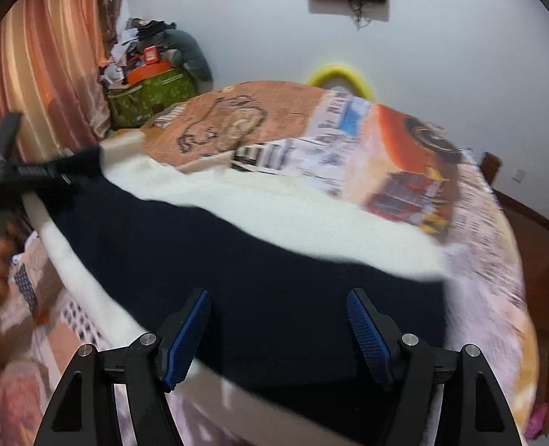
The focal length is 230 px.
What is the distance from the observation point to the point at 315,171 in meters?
0.288

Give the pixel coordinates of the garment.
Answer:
(246, 257)

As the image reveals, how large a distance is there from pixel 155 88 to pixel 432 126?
1428mm

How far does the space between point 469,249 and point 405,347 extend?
0.640ft

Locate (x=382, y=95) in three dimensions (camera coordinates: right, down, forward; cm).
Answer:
(58.4, -70.1, 104.0)

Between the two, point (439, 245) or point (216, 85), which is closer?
point (439, 245)

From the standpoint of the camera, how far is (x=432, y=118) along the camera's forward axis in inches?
38.54

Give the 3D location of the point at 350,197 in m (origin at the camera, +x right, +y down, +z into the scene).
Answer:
(0.080, -0.028, 0.240)

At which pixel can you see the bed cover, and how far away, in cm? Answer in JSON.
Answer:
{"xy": [416, 181], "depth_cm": 32.2}

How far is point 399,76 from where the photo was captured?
91.9cm

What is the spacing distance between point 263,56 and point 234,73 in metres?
0.244

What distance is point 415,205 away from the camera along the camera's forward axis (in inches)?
8.70

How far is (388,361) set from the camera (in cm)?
6.1

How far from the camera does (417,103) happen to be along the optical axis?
96.9 centimetres

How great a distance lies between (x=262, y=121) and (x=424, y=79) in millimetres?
1040

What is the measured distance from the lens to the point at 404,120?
0.443m

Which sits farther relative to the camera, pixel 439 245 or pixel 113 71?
pixel 113 71

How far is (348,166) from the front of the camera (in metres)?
0.277
